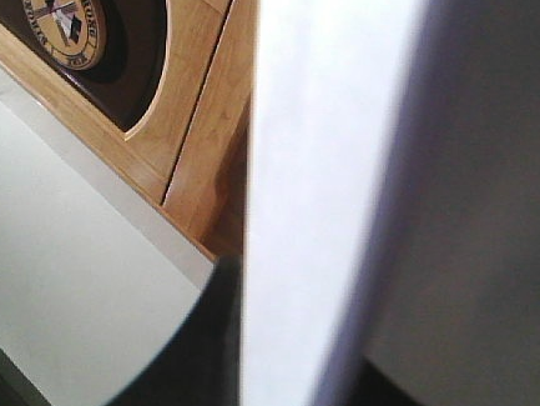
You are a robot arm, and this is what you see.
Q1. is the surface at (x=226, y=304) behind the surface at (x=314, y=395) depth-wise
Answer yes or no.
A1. Yes

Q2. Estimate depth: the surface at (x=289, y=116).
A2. 6.2 centimeters

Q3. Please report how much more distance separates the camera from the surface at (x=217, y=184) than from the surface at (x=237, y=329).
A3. 67.4 centimeters

